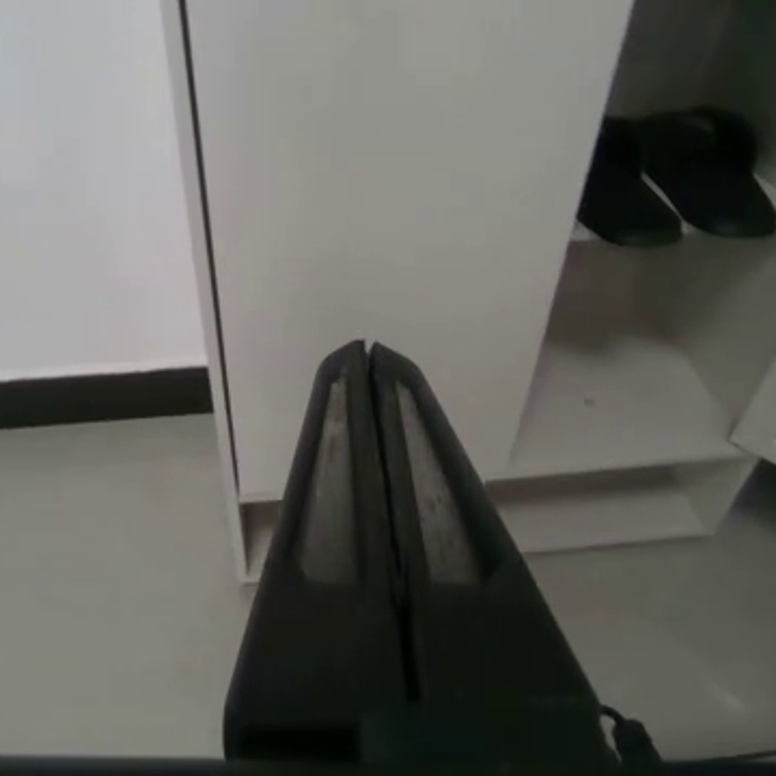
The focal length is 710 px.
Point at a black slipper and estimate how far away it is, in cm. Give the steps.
Pixel: (697, 141)
Edge pixels: (662, 190), (753, 163)
Apparent span = √((753 - 662)² + (190 - 163)²) = 95 px
Actual span ≈ 8.0 cm
Depth = focal length × actual span / apparent span = 710 × 8.0 / 95 = 59.8 cm
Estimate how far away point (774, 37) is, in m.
0.57
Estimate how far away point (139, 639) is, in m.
0.64
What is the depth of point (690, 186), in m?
0.57
